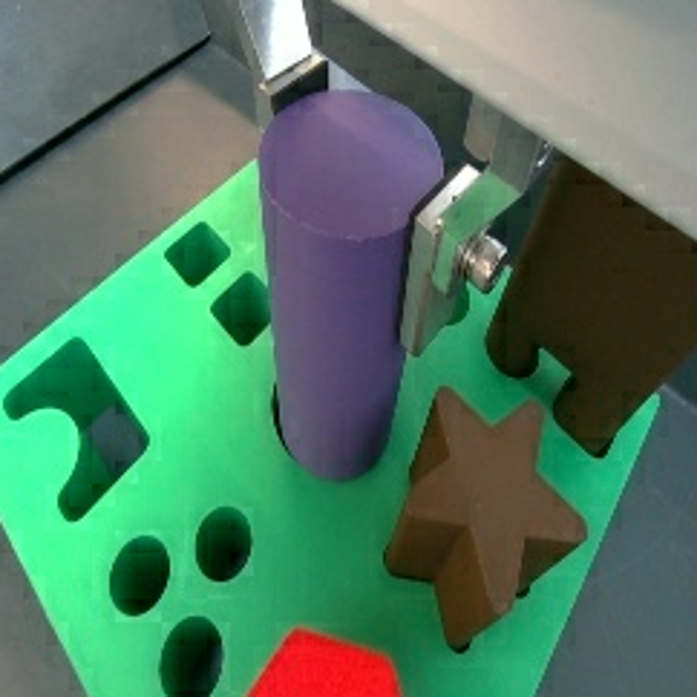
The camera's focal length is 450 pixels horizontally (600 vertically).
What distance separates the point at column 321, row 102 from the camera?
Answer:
It's 134 mm away.
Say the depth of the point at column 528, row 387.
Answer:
Estimated at 213 mm.
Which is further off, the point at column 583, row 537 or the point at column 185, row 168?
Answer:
The point at column 185, row 168 is the more distant one.
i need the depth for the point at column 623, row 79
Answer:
61 mm or so.
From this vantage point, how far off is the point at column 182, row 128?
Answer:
Somewhere near 353 mm.
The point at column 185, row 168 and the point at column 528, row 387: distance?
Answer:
approx 266 mm
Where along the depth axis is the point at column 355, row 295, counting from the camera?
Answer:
The point at column 355, row 295 sits about 122 mm away.
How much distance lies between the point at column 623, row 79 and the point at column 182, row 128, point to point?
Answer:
The distance is about 353 mm.
